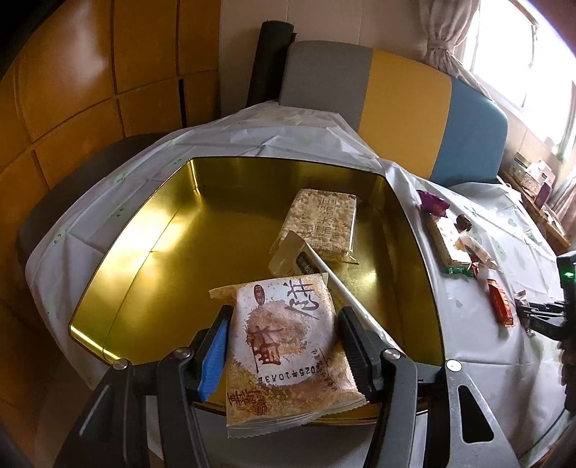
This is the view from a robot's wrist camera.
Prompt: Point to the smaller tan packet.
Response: (288, 252)

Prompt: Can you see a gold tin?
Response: Yes.

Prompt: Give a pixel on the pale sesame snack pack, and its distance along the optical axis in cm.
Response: (284, 345), 10 centimetres

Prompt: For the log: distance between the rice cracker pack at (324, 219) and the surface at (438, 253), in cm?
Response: About 16 centimetres apart.

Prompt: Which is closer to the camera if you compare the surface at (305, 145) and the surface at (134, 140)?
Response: It looks like the surface at (305, 145) is nearer.

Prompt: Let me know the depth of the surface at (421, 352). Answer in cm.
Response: Around 13 centimetres.

